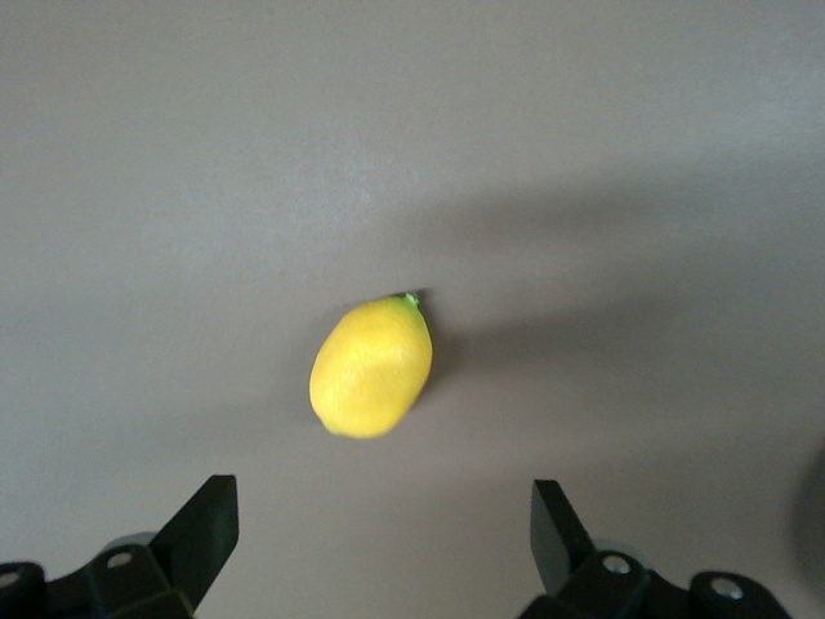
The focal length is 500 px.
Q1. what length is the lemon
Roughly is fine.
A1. Estimated 9 cm.

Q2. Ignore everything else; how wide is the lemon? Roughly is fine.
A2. I'd estimate 6 cm.

